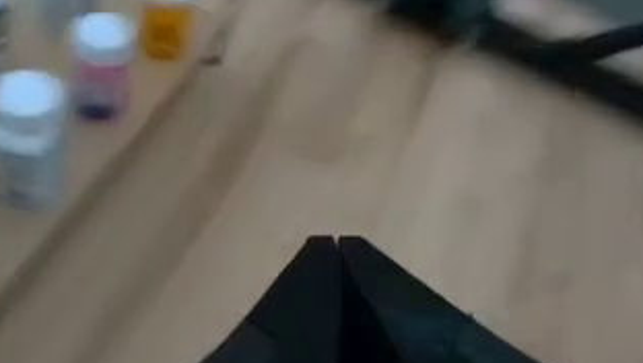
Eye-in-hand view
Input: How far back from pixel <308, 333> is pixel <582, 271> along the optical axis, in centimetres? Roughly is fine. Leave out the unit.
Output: 53
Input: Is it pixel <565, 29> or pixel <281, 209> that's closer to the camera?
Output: pixel <281, 209>
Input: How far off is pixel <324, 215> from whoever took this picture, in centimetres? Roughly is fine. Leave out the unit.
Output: 56
